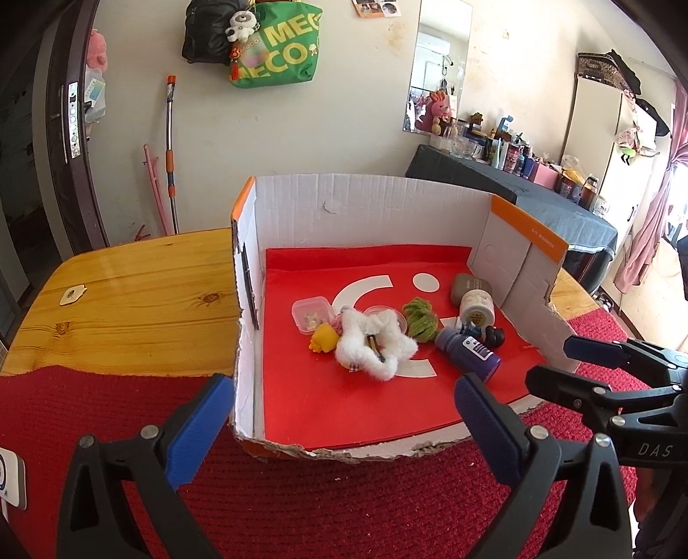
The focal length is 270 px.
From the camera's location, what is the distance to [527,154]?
1.091 metres

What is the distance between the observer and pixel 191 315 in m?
0.237

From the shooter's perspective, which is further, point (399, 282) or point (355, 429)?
point (399, 282)

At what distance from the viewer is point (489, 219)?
0.975 ft

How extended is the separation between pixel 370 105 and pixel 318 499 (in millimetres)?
1317

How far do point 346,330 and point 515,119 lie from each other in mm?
1714

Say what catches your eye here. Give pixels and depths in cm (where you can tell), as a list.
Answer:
- small clear tub [311, 314]
- yellow toy [324, 338]: 20.3 cm

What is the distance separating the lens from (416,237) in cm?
30.7

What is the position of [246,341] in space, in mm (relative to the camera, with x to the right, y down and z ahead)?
(-67, 42, 171)

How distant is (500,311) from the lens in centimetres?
26.9

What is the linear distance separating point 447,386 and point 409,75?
1.328 meters

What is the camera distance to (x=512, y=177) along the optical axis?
98.1cm

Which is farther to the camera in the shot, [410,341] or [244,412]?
[410,341]

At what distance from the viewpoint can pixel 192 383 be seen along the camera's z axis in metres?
0.174

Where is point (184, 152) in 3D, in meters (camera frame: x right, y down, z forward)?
(-0.708, -0.585, 0.947)

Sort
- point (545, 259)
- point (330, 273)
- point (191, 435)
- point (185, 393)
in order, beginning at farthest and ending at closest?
point (330, 273) > point (545, 259) > point (185, 393) > point (191, 435)

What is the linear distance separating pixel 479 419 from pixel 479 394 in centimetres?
1.0

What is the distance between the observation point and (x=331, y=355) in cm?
20.7
